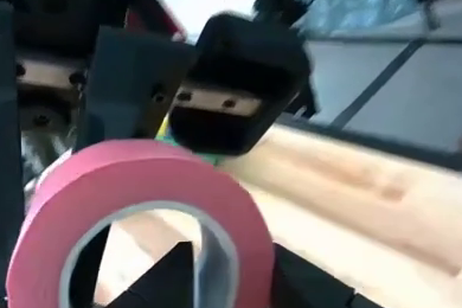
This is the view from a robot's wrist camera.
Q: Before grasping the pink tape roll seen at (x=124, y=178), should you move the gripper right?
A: no
